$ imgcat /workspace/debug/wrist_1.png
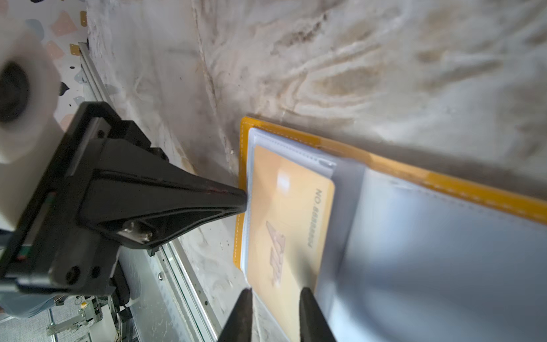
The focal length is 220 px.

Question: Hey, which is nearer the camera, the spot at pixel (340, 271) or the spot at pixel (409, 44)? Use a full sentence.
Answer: Of the spot at pixel (340, 271) and the spot at pixel (409, 44), the lower depth value goes to the spot at pixel (409, 44).

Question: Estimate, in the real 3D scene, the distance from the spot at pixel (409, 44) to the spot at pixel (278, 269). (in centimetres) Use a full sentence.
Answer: The distance separating the spot at pixel (409, 44) and the spot at pixel (278, 269) is roughly 10.5 centimeters.

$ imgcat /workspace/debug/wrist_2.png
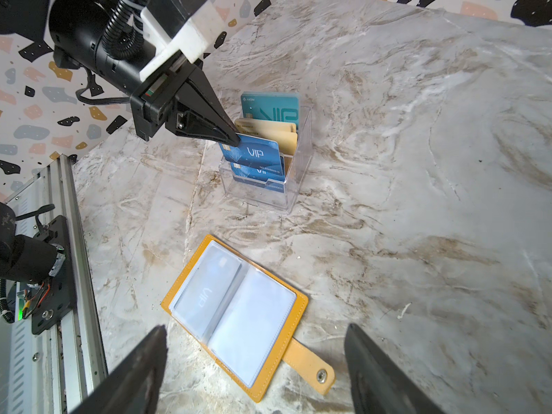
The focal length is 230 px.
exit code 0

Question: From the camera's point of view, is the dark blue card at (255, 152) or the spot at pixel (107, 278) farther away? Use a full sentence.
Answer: Of the spot at pixel (107, 278) and the dark blue card at (255, 152), the more distant from the viewpoint is the spot at pixel (107, 278).

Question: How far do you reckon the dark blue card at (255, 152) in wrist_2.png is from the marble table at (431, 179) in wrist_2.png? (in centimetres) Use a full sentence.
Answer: Between the dark blue card at (255, 152) in wrist_2.png and the marble table at (431, 179) in wrist_2.png, the distance is 20.6 centimeters.

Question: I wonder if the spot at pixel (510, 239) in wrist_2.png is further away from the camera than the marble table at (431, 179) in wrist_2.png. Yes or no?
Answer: no

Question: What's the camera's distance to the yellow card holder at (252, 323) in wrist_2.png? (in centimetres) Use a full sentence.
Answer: The z-distance from the camera to the yellow card holder at (252, 323) in wrist_2.png is 25.0 centimeters.

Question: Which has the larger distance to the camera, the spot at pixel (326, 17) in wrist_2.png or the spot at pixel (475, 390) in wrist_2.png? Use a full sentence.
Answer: Depth comparison of the spot at pixel (326, 17) in wrist_2.png and the spot at pixel (475, 390) in wrist_2.png: the farther is the spot at pixel (326, 17) in wrist_2.png.

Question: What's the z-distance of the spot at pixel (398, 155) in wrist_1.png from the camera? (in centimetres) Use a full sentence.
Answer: Along the camera's viewing axis, the spot at pixel (398, 155) in wrist_1.png is 8.2 centimeters out.

